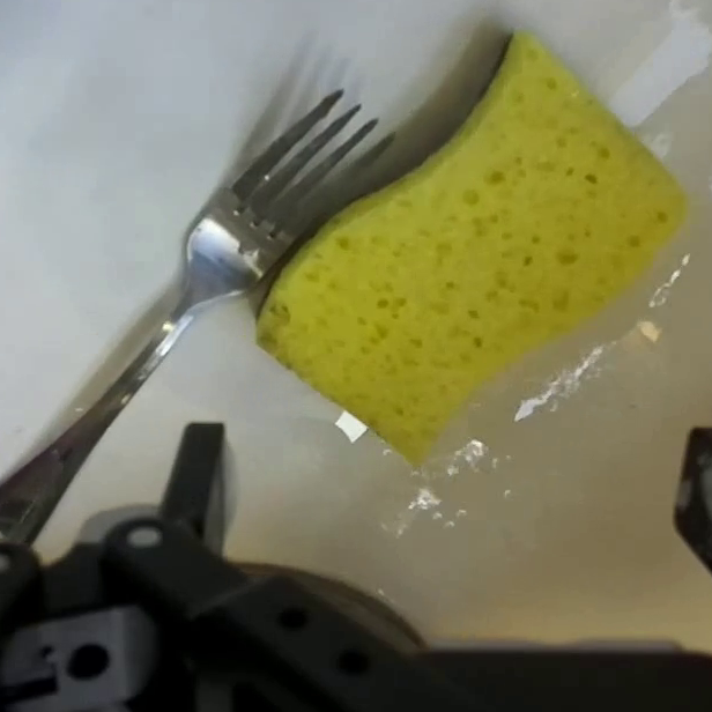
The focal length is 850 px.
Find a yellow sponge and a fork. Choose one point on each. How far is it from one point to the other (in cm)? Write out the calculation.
Yellow sponge: pixel (465, 262), depth ≈ 24.8 cm
Fork: pixel (254, 222), depth ≈ 25.5 cm
Offset in the image plane ≈ 6.3 cm
Depth offset = 25.5 − 24.8 = 0.7 cm
Total distance = √(offset in the image plane² + depth offset²) = √(6.3² + 0.7²) = 6.3 cm
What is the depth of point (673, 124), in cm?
25.5
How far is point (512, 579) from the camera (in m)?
0.319
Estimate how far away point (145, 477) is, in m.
0.293
